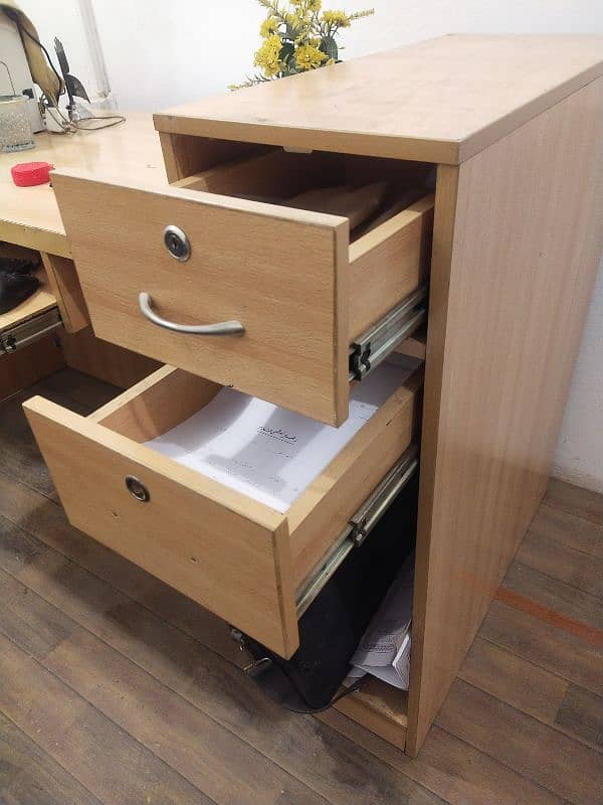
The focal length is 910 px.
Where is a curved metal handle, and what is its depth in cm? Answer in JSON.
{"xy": [188, 327], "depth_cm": 97.2}
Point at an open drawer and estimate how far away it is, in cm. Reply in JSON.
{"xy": [208, 511], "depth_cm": 97.7}
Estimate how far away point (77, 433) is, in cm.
106.8
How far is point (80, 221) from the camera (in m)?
1.033
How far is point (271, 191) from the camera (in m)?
1.237
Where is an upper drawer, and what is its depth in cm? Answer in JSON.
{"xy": [243, 275], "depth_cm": 91.1}
